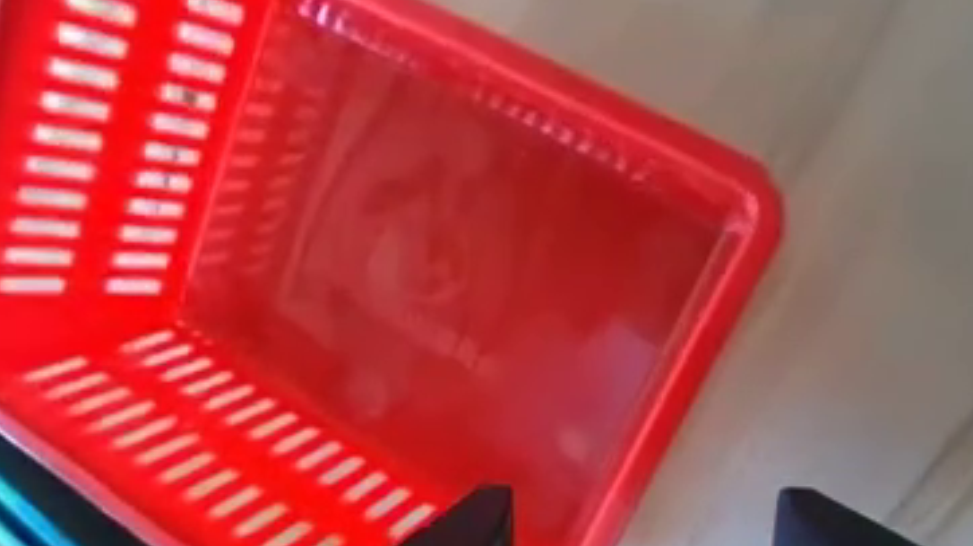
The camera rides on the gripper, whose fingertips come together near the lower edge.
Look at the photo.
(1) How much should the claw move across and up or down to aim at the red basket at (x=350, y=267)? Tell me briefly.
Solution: Adjust 6.6 cm left and 0.9 cm up.
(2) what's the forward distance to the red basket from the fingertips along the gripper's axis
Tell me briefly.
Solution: Around 10.9 cm forward.
